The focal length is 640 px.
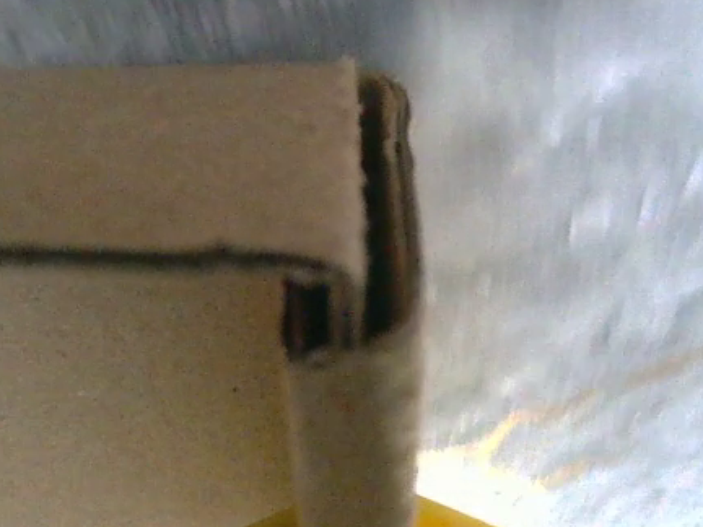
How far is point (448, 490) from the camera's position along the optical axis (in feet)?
0.326

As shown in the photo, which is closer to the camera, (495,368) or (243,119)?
(243,119)

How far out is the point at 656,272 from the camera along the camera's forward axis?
7.4 centimetres

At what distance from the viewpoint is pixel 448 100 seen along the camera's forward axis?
61 mm

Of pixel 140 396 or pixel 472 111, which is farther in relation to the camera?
pixel 140 396

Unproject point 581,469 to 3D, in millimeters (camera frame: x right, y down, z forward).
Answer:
(36, 32, 97)

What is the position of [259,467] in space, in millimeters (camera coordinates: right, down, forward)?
(-13, 29, 91)

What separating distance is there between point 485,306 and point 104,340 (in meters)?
0.047

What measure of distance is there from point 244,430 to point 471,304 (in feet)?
0.116

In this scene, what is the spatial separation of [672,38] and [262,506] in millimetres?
81

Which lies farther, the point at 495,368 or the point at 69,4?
the point at 495,368

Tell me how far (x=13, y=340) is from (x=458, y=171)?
0.057 metres

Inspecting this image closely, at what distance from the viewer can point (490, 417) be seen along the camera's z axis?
0.089 metres

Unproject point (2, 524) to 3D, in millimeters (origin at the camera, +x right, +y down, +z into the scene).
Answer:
(-56, 42, 99)

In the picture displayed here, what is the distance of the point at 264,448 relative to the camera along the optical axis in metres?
0.089

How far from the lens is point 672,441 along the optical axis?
3.70 inches

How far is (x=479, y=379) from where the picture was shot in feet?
0.277

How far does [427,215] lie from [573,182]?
0.016 meters

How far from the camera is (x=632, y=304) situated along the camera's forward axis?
77 mm

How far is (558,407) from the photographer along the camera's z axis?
88 mm

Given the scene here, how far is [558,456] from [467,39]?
0.065 m
